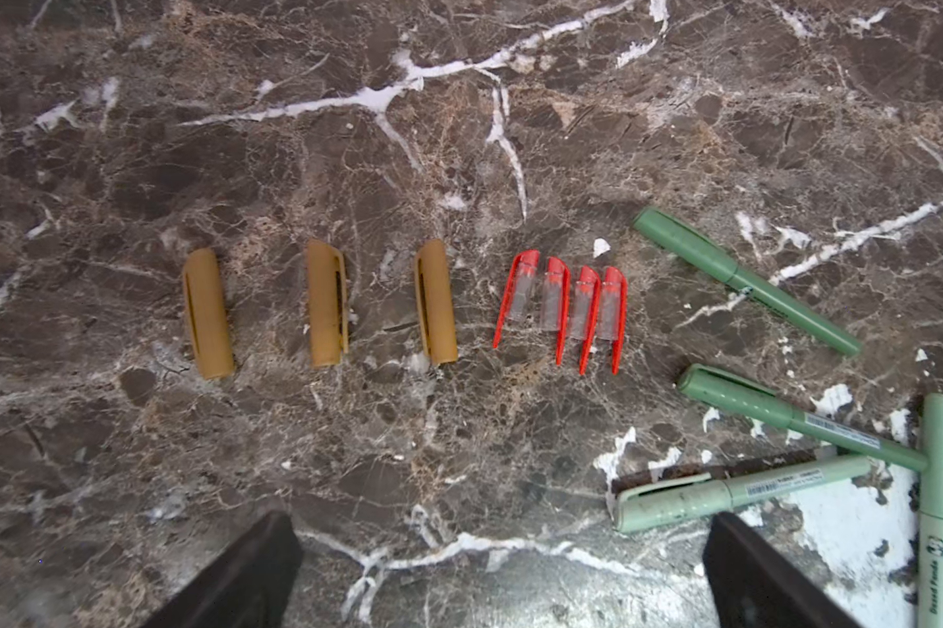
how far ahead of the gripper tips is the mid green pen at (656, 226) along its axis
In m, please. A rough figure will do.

about 0.16 meters

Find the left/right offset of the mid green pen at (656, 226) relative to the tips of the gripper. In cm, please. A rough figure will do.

right by 9 centimeters

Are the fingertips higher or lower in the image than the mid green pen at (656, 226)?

lower

